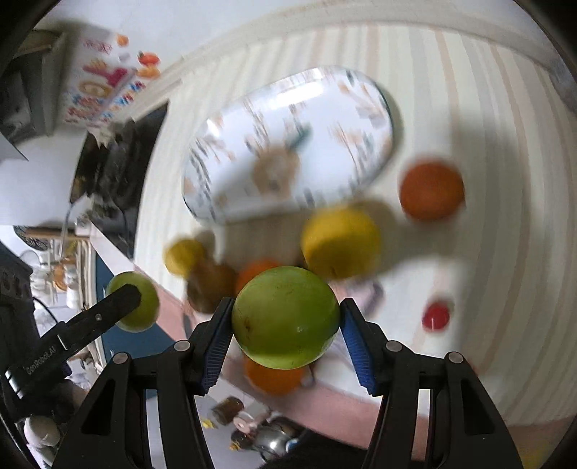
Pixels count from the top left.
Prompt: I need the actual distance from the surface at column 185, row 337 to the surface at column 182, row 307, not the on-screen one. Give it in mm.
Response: Around 54 mm.

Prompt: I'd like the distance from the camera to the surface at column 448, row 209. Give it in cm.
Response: Depth: 12.4 cm.

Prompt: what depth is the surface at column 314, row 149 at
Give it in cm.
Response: The camera is 21.5 cm from the surface at column 314, row 149.

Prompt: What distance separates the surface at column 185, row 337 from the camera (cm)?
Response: About 33.0 cm.

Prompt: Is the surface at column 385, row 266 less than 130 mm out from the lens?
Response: No

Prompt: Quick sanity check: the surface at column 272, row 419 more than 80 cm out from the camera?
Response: Yes

